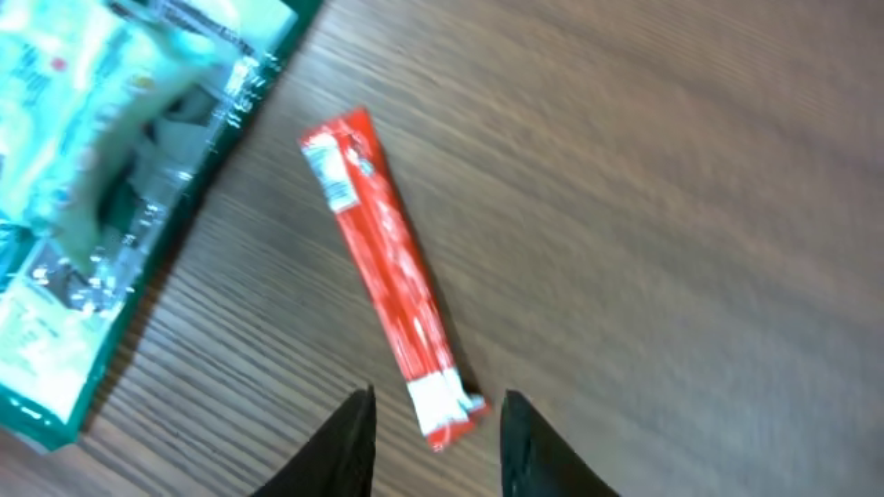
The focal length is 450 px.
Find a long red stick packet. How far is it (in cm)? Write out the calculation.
Pixel: (341, 145)
Edges: (331, 121), (459, 435)
Size in pixels = √((459 − 331)² + (435 − 121)²) = 339 px
Physical size ≈ 15.0 cm
Depth = focal length × physical size ÷ size in pixels = 450 × 15.0 ÷ 339 = 19.9 cm
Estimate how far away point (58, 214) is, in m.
0.18
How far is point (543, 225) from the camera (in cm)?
19.5
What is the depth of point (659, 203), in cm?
18.8
